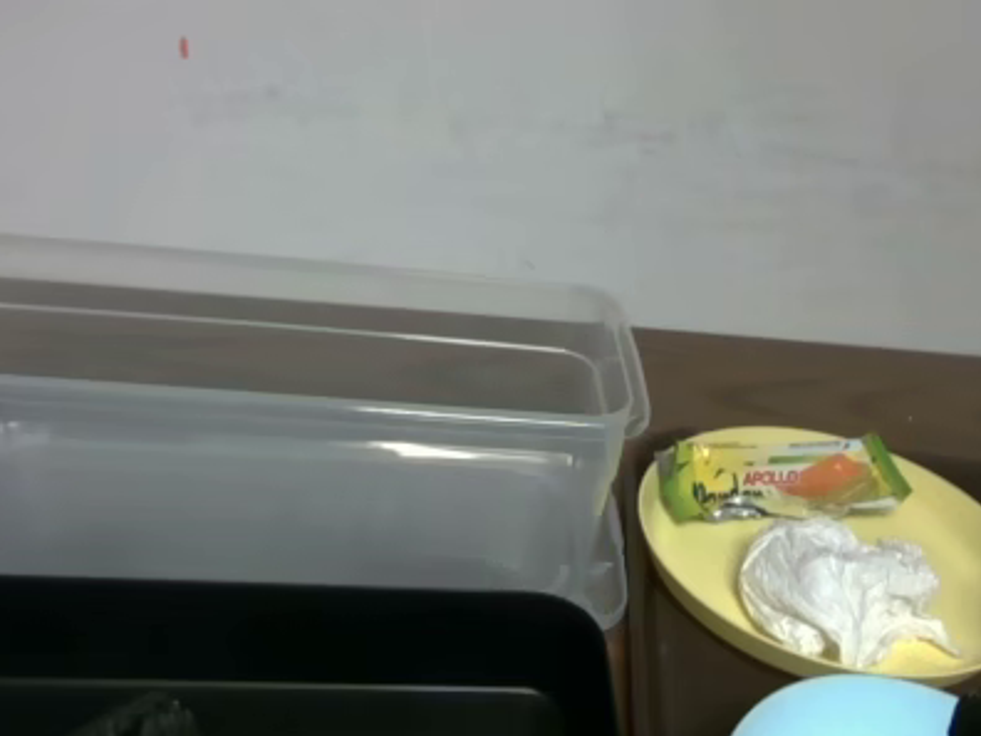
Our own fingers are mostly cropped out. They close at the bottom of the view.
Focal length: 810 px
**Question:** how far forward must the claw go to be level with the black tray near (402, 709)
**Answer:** Something like 152 mm.

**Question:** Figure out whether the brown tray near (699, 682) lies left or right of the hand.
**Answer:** My answer: right.

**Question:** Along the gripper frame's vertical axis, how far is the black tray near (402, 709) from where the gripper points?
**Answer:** It's 144 mm down.

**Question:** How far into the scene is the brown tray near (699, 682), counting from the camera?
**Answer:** Depth: 322 mm.

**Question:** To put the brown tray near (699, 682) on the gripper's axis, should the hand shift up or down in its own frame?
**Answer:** Go down.

